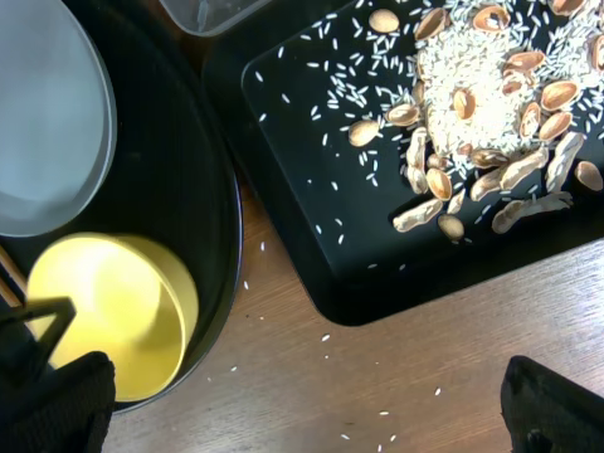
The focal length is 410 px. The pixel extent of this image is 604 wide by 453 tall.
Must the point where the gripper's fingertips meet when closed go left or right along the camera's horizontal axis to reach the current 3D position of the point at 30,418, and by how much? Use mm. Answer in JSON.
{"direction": "left", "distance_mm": 46}

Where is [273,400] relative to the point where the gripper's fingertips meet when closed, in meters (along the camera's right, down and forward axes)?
(-0.024, 0.107, 0.237)

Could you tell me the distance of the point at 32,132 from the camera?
0.990 ft

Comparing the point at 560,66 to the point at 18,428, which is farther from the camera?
the point at 560,66

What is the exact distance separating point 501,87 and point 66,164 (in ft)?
0.992

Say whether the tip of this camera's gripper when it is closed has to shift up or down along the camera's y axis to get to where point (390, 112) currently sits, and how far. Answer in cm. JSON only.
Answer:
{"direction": "up", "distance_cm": 10.5}

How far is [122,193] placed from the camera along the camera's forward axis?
0.302 meters

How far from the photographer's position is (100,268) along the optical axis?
31.9cm

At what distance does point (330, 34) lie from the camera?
0.819ft

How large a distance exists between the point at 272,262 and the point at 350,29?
6.40 inches

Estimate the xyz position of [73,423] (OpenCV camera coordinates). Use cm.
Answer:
(-4.5, 3.9, 8.1)

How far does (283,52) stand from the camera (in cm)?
25.7

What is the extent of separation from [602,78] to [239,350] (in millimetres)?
302

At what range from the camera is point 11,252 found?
1.095 ft

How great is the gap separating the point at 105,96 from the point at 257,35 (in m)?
0.117

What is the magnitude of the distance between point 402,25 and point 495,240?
145mm

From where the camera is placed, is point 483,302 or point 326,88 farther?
point 483,302

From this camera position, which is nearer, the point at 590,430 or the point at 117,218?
the point at 590,430

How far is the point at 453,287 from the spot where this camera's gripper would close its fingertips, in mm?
176

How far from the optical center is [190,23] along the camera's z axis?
0.255 metres

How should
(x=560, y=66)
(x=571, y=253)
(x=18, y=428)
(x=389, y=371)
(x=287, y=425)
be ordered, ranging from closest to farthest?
(x=18, y=428)
(x=560, y=66)
(x=571, y=253)
(x=389, y=371)
(x=287, y=425)

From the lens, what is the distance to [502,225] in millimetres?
257

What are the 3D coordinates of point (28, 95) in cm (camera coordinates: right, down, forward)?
(-19.8, -9.5, 29.4)

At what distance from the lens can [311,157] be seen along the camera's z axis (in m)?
0.271

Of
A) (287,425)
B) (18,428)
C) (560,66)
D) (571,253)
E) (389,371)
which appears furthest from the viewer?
(287,425)

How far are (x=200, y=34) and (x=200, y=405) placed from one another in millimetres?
289

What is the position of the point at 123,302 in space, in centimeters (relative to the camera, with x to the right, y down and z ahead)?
(-14.1, 6.0, 32.4)
